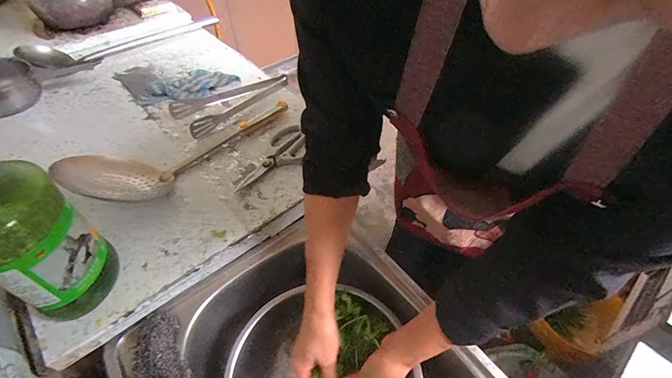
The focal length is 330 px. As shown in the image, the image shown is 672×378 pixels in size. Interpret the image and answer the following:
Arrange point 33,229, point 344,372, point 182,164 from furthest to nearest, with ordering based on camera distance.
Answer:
point 182,164 > point 344,372 > point 33,229

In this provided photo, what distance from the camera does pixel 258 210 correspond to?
55.9cm

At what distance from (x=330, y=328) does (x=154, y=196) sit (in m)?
0.36

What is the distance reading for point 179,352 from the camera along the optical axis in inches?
17.75

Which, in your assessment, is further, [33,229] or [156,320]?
[156,320]

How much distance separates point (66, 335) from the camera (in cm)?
41.5

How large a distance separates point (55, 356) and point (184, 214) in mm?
236

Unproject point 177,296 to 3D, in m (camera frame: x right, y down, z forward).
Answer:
(-0.239, 0.162, 0.491)

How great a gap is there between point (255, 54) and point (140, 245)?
155.0 cm

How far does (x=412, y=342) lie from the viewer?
0.43m

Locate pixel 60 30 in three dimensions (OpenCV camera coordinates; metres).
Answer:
(-0.740, -0.427, 0.879)

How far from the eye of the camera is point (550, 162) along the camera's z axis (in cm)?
28.0

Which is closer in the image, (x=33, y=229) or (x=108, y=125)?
(x=33, y=229)

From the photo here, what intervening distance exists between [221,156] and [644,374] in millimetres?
779

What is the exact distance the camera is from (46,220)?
0.34 meters

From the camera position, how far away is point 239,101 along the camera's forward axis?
752 mm

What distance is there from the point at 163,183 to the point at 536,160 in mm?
563

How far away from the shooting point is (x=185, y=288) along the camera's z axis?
0.49 meters

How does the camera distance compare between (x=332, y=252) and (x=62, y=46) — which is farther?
(x=62, y=46)

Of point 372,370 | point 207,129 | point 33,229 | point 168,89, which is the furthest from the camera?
point 168,89

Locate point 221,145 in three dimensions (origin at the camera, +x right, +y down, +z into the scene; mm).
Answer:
(-228, -87, 648)

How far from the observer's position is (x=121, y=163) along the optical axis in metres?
0.59

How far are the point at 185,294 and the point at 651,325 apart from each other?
772 mm
